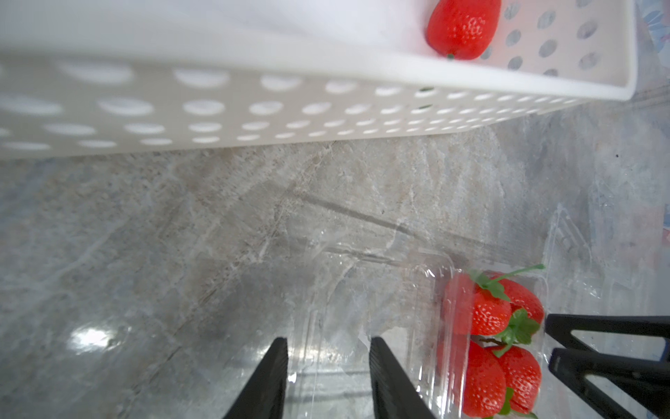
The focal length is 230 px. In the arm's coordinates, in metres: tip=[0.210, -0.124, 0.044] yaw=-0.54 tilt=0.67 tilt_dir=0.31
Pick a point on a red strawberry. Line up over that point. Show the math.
Red strawberry: at (464, 21)
Going straight down, the gripper lands at: (301, 316)
Error right in the image ≈ 0.090 m
Error up in the image ≈ 0.158 m
Image right, in the arm's axes = (cos(yaw), sin(yaw)) = (cos(-0.54), sin(-0.54)) = (0.858, -0.514)
Image up, in the arm's axes = (-sin(yaw), cos(yaw)) = (0.514, 0.858)
Move = error right * image right + error up * image up = 0.090 * (0.858, -0.514) + 0.158 * (0.514, 0.858) = (0.158, 0.089) m
New position = tip + move = (0.210, -0.124) + (0.158, 0.089) = (0.368, -0.035) m
Distance to move = sqrt(0.158^2 + 0.089^2) = 0.181 m
Already lined up (within 0.02 m)? 0.181 >= 0.02, so no
